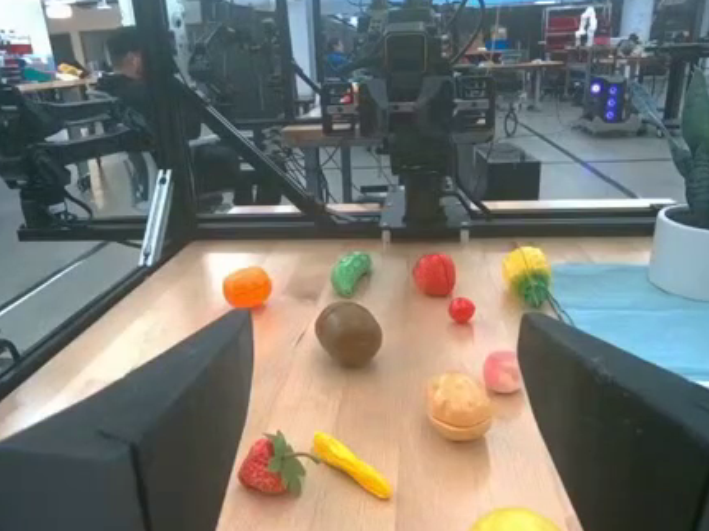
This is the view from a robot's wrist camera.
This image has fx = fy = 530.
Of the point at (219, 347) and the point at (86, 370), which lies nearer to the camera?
The point at (219, 347)

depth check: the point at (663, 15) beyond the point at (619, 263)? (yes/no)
Yes

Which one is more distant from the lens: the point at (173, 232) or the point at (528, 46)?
The point at (528, 46)

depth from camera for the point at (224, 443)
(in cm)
About 8.9 centimeters

